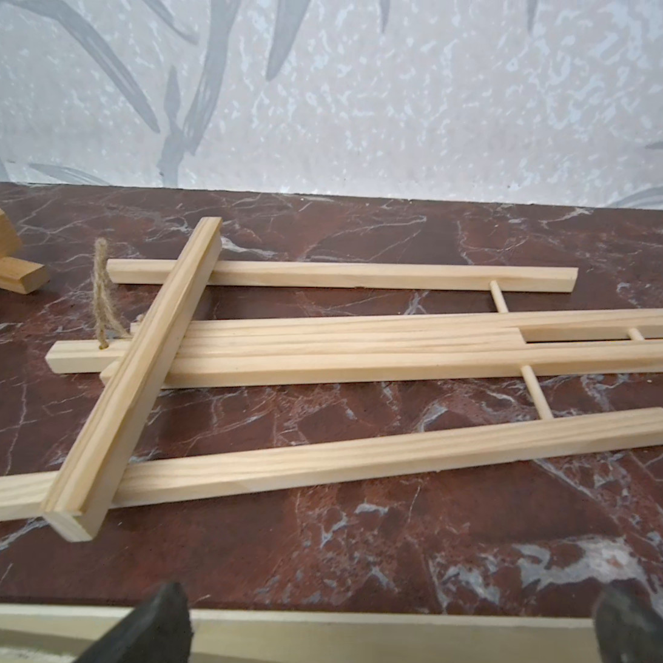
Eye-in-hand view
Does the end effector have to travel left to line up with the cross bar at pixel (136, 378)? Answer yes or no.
Yes.

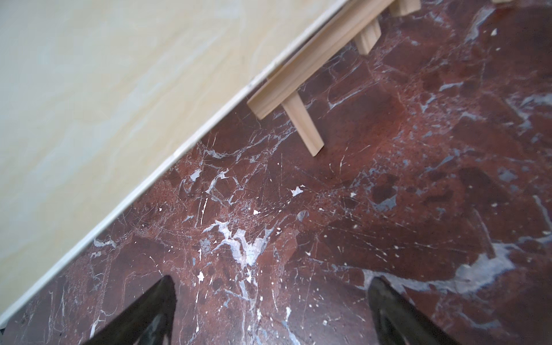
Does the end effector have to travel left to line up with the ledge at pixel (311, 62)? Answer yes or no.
No.

